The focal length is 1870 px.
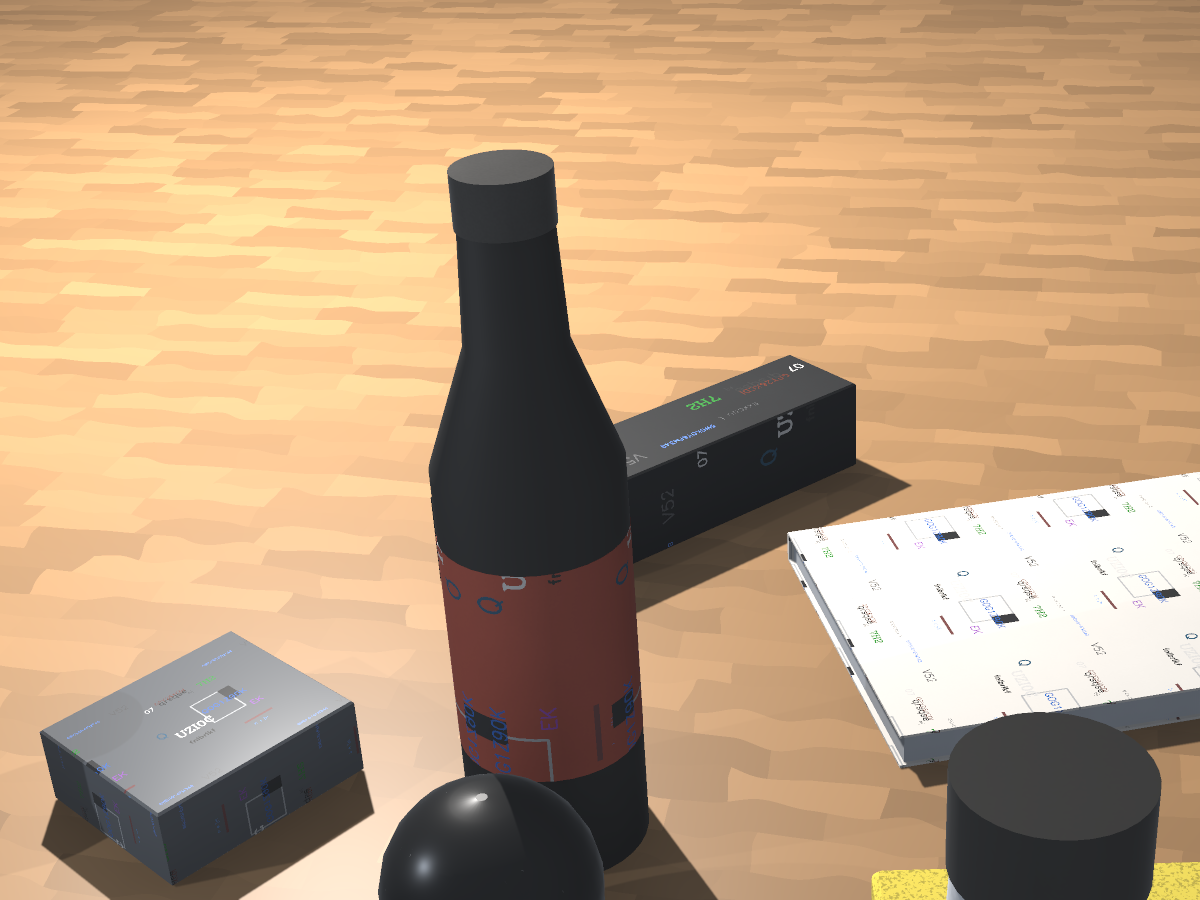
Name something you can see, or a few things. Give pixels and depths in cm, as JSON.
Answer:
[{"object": "box", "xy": [202, 754], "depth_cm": 62.7}]

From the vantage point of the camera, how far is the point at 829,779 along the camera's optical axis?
642mm

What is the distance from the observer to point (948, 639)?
689mm

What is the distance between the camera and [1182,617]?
0.692m

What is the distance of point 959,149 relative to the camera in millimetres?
1211

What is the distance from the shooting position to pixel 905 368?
3.039 feet

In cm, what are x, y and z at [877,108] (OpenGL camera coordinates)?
(19.2, 23.7, -129.8)

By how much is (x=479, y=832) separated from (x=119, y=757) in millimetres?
163

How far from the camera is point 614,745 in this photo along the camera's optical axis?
59.0 cm

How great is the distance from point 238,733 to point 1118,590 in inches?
13.03

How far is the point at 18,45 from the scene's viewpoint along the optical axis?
63.01 inches

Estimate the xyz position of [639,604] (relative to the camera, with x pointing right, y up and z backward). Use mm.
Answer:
(16, -62, -749)

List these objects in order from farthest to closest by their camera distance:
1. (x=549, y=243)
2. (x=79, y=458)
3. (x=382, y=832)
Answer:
1. (x=79, y=458)
2. (x=382, y=832)
3. (x=549, y=243)

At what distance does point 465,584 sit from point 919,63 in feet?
3.050

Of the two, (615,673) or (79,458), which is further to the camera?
(79,458)

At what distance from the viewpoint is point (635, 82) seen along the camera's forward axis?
4.558 ft

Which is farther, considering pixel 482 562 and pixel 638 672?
pixel 638 672

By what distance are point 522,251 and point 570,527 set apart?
0.272 feet
